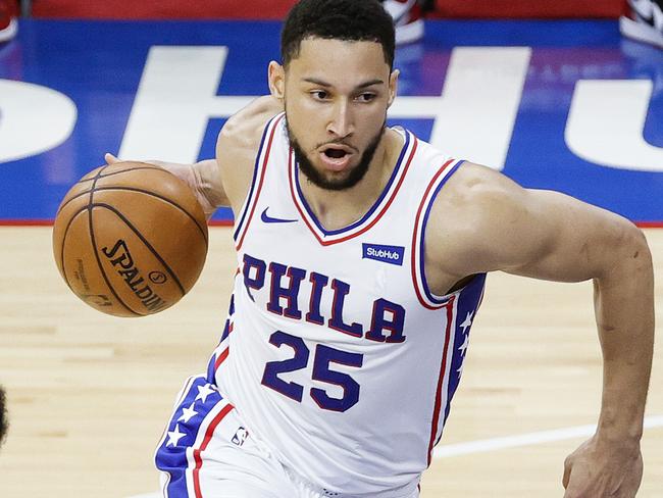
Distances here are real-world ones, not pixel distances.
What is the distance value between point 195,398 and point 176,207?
1.90 feet

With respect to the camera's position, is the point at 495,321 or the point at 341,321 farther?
the point at 495,321

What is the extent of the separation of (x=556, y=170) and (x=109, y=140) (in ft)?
8.90

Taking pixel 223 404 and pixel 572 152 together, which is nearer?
pixel 223 404

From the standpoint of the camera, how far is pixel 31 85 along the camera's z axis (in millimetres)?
18312

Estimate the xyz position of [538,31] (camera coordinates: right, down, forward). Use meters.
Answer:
(1.41, -1.48, 19.47)

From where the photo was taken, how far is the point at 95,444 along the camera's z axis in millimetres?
11133

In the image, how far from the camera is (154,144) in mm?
16531

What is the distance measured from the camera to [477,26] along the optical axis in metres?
19.7

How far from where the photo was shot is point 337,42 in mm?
7113

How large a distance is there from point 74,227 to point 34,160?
7842 mm

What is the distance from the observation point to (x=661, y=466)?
35.2 feet

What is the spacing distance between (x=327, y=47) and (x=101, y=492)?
12.4ft

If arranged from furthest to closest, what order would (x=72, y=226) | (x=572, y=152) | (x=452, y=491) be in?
(x=572, y=152)
(x=452, y=491)
(x=72, y=226)

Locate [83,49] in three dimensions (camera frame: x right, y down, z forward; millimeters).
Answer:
(-1681, -1350, 19359)

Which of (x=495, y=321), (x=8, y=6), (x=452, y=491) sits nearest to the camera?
(x=452, y=491)

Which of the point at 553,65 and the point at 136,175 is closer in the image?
the point at 136,175

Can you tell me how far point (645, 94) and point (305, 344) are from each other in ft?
33.2

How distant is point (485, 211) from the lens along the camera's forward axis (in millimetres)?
7254

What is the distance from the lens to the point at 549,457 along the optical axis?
35.7 feet

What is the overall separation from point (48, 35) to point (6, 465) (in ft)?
30.3

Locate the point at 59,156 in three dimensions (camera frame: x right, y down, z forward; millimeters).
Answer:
(-1567, -532, 16484)

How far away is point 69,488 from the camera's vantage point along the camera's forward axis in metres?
10.6
